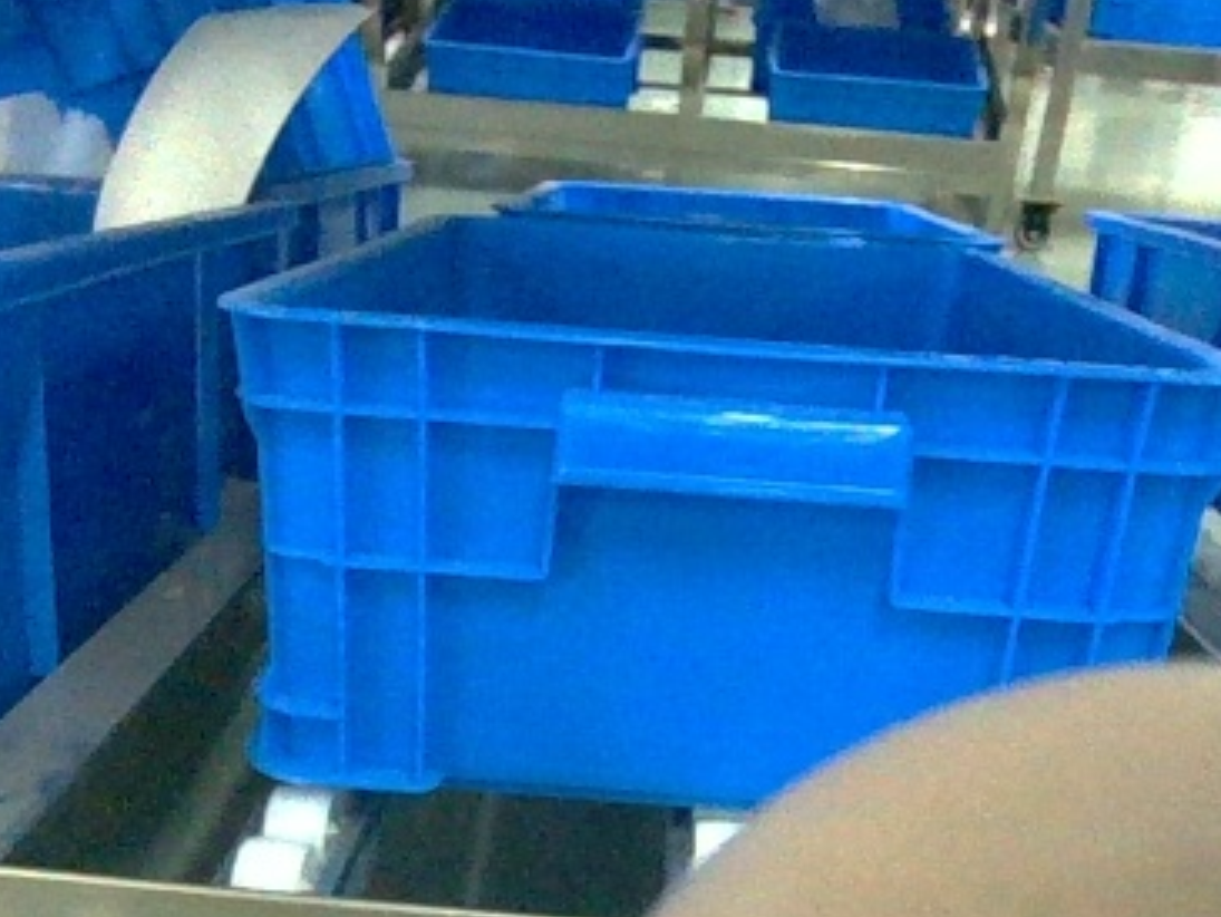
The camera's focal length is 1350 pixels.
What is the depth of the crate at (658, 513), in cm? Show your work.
Real size ≈ 29.4 cm
Opposite edges: (265, 493), (1191, 542)
Apparent size = √((1191 − 265)² + (542 − 493)²) = 927 px
Depth = focal length × real size / apparent size = 1350 × 29.4 / 927 = 42.8 cm
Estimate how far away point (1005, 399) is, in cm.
40.2
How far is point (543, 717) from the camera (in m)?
0.46
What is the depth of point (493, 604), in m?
0.44
